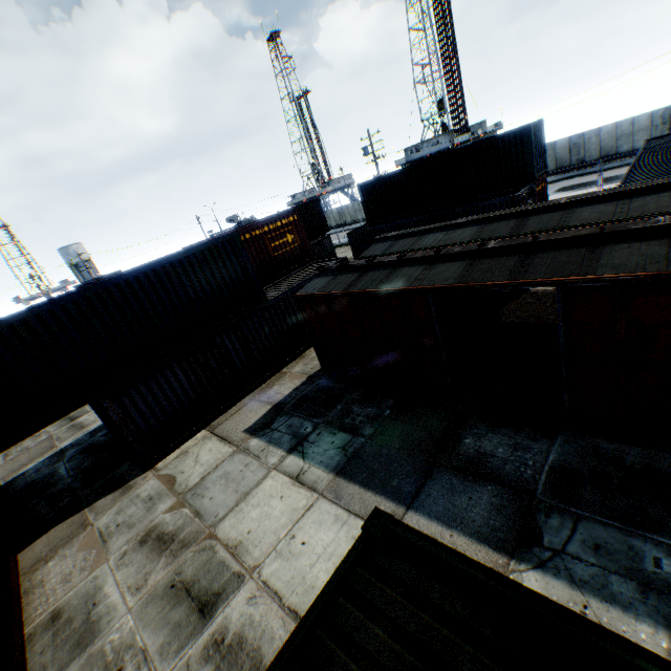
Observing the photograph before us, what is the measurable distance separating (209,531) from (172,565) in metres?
0.95

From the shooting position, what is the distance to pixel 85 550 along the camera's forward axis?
885 cm

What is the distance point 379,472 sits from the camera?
8.02 metres

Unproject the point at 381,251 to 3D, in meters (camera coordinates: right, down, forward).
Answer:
(1.77, -3.27, 13.01)

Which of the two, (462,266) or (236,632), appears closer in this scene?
(236,632)

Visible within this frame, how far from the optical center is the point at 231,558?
23.8 ft

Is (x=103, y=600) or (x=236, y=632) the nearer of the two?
(x=236, y=632)

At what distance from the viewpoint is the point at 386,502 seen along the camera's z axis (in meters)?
7.23

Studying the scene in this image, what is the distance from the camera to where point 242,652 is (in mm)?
5586

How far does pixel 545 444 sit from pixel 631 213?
5.72 metres

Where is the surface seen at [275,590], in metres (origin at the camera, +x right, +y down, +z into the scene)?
(-1.14, 4.81, 6.32)

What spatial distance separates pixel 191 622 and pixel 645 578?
24.7 feet

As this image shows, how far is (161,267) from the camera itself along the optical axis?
11.2 metres

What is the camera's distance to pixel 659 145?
17.3m

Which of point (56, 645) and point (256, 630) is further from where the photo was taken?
point (56, 645)

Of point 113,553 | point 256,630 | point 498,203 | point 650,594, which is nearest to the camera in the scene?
point 650,594

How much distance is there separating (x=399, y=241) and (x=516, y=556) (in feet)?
34.2

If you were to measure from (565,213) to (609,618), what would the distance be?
29.2 feet

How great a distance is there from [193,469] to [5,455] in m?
13.1

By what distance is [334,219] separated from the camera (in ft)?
192

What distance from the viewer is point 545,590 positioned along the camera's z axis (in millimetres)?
5023

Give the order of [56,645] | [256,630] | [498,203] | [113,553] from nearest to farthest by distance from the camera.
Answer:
[256,630] → [56,645] → [113,553] → [498,203]

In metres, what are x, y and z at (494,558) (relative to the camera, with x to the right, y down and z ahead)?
(2.66, 3.74, 5.62)
